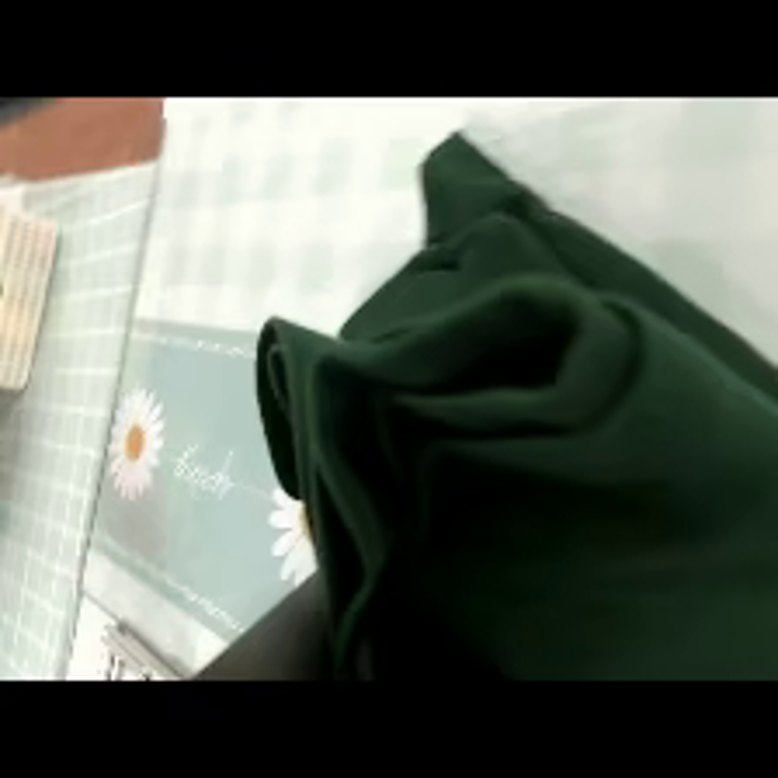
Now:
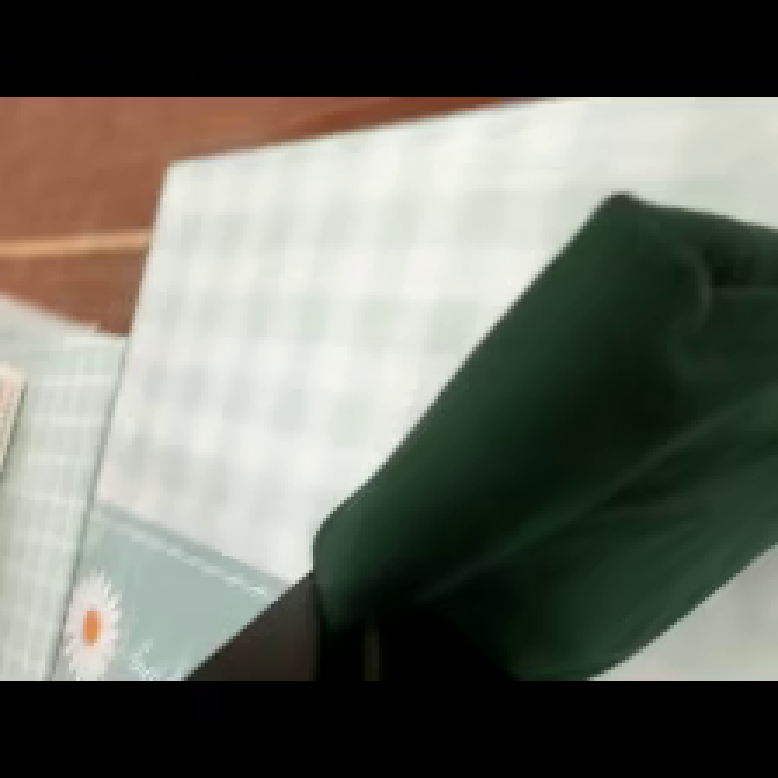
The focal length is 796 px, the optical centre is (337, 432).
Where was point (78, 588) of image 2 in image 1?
[120, 410]
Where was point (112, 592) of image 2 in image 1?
[154, 405]
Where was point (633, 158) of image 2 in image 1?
out of view
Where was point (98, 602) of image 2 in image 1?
[141, 418]
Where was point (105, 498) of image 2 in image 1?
[142, 317]
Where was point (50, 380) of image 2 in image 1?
[83, 219]
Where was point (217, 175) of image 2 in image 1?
out of view
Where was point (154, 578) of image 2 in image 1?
[194, 378]
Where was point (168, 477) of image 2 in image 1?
[204, 273]
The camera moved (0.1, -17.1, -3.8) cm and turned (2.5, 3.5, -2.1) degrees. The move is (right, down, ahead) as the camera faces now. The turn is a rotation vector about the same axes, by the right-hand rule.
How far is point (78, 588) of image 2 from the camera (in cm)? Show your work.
Same point in image 1: (120, 410)
Lens distortion: small
With the camera's turn undone = (120, 410) rotated by (-2.5, -3.5, 2.1) degrees = (67, 436)
Disparity in y = 436 - 588 = -152 px
Pixels from centre = 436 - 432 = 4 px
Depth = (focal length * move down - pixels from centre * move ahead) / disparity = (796 * (-17.1) - 4 * (-3.8)) / (-152) = (-13611.6 - (-15.2)) / (-152) = -13596.4 / (-152) = 89.5 cm
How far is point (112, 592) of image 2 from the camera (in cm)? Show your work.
Same point in image 1: (154, 405)
Lens distortion: small
With the camera's turn undone = (154, 405) rotated by (-2.5, -3.5, 2.1) degrees = (103, 432)
Disparity in y = 432 - 592 = -160 px
Pixels from centre = 432 - 432 = 0 px
Depth = (focal length * move down - pixels from centre * move ahead) / disparity = (796 * (-17.1) - 0 * (-3.8)) / (-160) = (-13611.6 - 0) / (-160) = -13611.6 / (-160) = 85.1 cm
